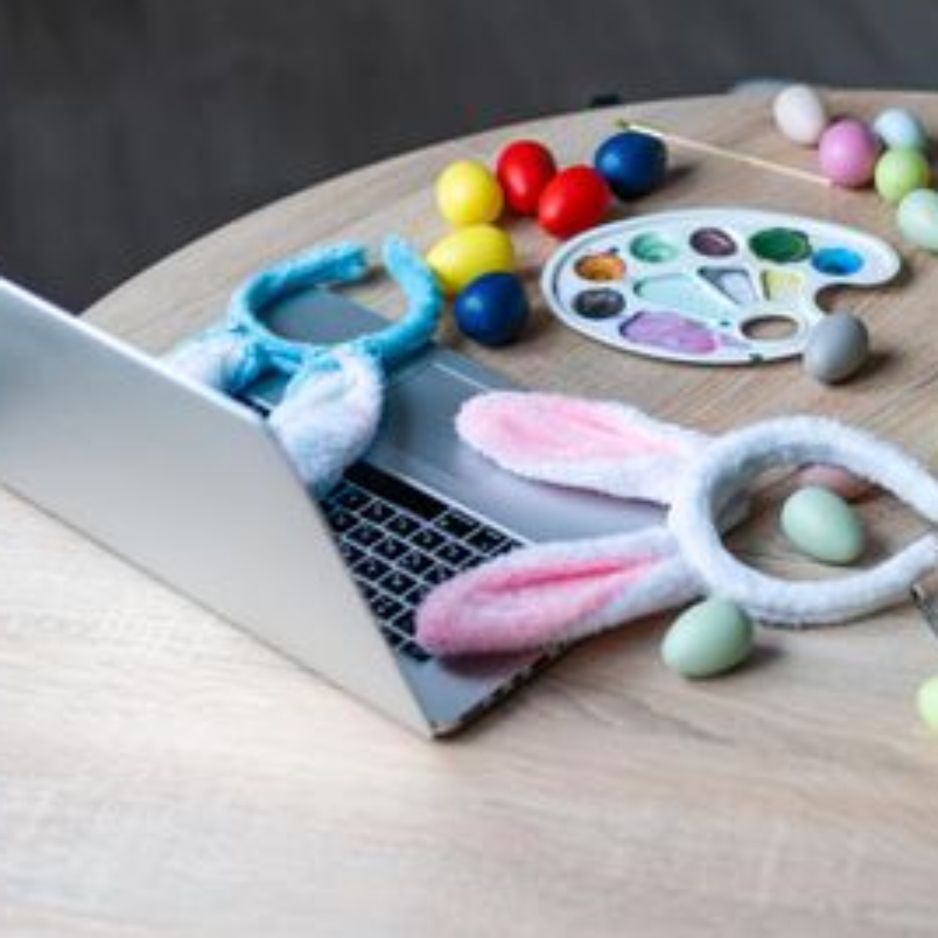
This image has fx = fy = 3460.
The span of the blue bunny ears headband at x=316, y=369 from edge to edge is 0.12 m.
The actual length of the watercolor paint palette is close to 0.19 m.
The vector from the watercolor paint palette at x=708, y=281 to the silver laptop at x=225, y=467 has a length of 0.44 m.
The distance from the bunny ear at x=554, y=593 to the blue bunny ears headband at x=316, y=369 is 0.23 m.
